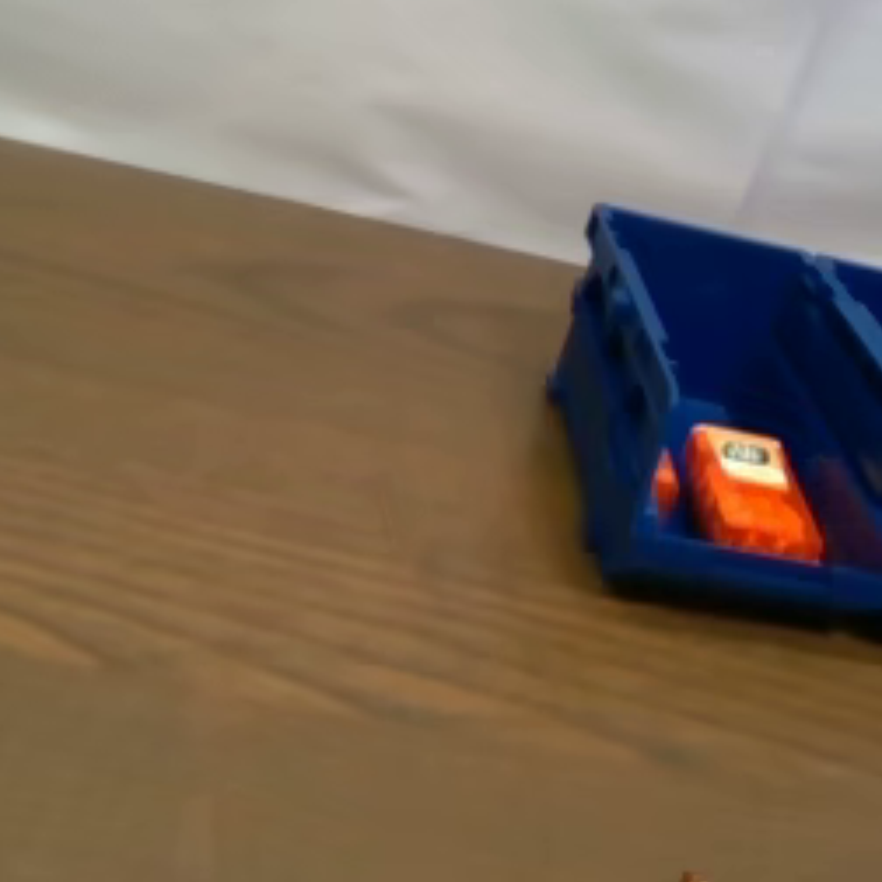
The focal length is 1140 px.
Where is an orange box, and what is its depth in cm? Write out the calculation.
Pixel: (754, 516)
Edges: (689, 479), (806, 503)
Size in pixels = √((806 - 689)² + (503 - 479)²) = 119 px
True size ≈ 4.2 cm
Distance = focal length × true size / size in pixels = 1140 × 4.2 / 119 = 40.2 cm
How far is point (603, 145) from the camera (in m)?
0.581
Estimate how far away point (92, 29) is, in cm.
57.3
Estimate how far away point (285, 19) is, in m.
0.561
